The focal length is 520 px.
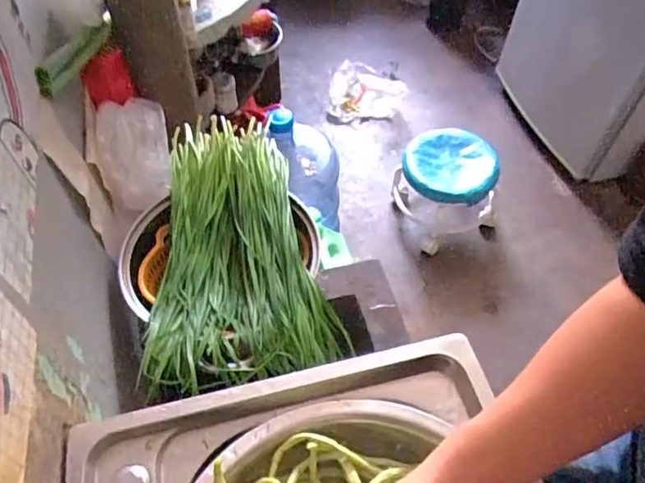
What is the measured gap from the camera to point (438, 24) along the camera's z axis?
210.1 cm

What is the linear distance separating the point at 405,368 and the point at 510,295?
0.994 meters

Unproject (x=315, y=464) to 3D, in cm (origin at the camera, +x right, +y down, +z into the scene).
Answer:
(-0.8, 23.1, 54.3)

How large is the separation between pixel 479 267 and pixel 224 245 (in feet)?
2.948

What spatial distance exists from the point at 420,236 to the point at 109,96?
3.076 ft

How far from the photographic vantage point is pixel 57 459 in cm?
49.2

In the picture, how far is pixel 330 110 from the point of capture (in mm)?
1930

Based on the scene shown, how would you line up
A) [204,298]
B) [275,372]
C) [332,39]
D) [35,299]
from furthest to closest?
1. [332,39]
2. [204,298]
3. [275,372]
4. [35,299]

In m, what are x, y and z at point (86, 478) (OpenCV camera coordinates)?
(-0.223, 0.224, 0.495)

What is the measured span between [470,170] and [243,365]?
3.199 ft

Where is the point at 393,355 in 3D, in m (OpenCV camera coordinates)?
(0.077, 0.123, 0.564)

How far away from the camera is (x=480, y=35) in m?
2.155

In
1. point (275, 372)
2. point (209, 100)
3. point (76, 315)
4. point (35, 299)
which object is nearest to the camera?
point (35, 299)

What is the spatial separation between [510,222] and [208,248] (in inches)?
41.79

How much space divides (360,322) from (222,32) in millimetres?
712

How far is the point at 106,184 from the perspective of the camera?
2.819 feet

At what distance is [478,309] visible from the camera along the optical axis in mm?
1436

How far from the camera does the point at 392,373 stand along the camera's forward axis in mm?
566

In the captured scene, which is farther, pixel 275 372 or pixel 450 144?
pixel 450 144

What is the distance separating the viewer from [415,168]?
1.438m

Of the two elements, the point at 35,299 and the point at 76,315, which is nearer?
the point at 35,299

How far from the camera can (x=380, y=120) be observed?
191.7cm
